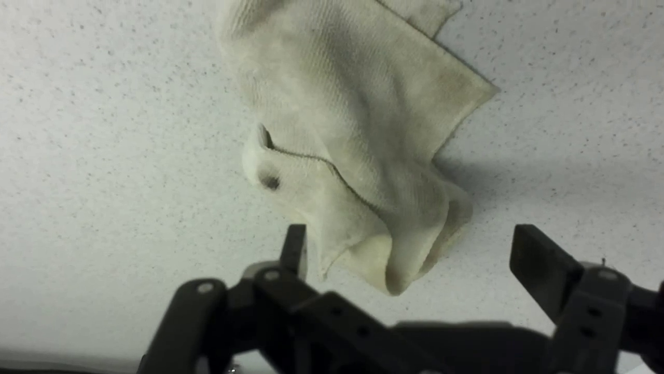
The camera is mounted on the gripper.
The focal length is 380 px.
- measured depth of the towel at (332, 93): 8.6 in
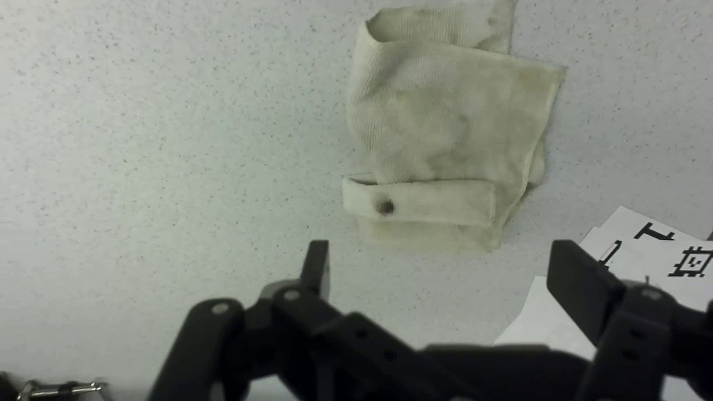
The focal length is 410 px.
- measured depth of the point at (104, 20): 11.0 in
